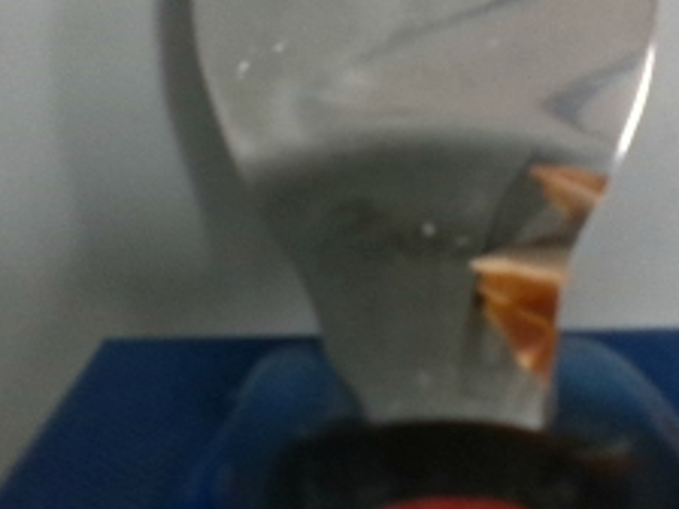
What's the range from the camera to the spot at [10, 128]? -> 0.102 m
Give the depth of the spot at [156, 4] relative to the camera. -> 0.102 m
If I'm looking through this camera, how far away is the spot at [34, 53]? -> 0.102 m
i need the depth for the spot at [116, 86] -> 0.102 m
